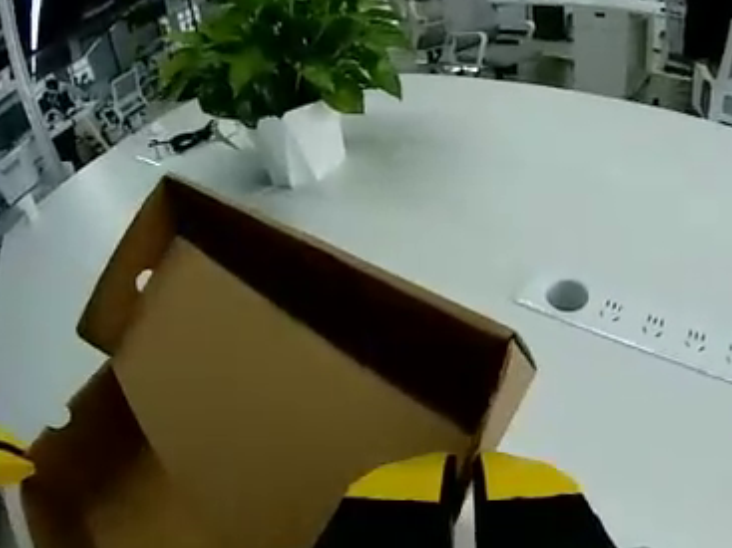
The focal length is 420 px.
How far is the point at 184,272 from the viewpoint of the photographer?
0.975 ft

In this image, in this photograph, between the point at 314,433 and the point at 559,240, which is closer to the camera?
the point at 314,433

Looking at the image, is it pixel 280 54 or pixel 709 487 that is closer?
pixel 709 487

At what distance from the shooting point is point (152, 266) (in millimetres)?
318

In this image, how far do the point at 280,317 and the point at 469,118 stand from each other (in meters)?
0.628

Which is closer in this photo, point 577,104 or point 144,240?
point 144,240

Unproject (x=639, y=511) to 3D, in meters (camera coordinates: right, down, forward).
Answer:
(0.170, 0.162, 0.202)

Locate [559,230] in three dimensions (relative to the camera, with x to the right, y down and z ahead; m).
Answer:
(0.214, -0.050, 0.432)

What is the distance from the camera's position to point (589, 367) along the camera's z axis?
0.977 ft

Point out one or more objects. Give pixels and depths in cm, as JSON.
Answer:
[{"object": "potted plant", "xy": [284, 58], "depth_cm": 50.5}, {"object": "lid", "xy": [292, 367], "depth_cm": 20.6}]

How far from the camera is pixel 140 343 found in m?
0.288

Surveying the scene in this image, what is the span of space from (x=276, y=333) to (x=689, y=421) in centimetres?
29.6

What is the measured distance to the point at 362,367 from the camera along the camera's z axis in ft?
0.608

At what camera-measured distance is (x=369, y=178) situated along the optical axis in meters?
0.621

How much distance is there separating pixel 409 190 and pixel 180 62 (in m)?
0.403

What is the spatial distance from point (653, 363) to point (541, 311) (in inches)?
4.45

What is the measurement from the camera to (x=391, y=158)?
65.5 centimetres

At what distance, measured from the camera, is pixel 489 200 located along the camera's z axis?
0.506 meters
